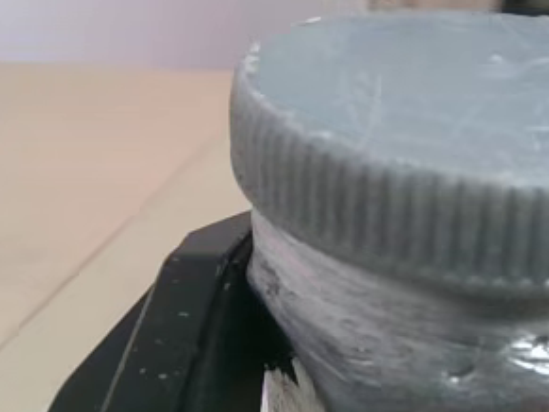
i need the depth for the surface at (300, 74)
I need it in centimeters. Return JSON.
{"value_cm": 7.0}
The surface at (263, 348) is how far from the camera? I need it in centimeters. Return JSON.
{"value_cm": 8.3}
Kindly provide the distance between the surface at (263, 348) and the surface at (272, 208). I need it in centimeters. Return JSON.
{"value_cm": 2.5}
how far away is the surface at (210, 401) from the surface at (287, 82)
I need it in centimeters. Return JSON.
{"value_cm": 3.0}
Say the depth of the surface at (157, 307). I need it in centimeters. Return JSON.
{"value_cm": 7.4}
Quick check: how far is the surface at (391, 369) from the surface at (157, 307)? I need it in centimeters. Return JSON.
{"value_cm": 2.4}
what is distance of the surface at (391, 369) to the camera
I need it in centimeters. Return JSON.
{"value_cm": 6.2}
